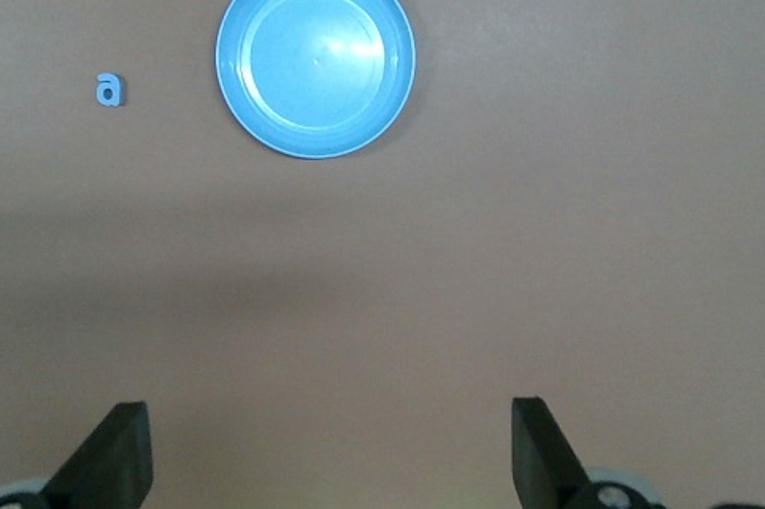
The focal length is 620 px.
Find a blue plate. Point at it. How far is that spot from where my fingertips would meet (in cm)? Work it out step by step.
Where the fingertips would meet: at (332, 408), depth ≈ 16.4 cm
Blue plate: at (315, 54), depth ≈ 62.5 cm
Ahead = object depth - fingertip depth = 62.5 - 16.4 = 46.1 cm
Right of the fingertips ≈ -4.8 cm
Down from the fingertips ≈ -19.2 cm
Distance = sqrt(ahead^2 + right^2 + down^2) = sqrt(46.1^2 + (-4.8)^2 + (-19.2)^2) = 50.2 cm
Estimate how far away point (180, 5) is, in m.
0.62
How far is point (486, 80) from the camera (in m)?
0.64
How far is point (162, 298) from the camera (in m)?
0.67
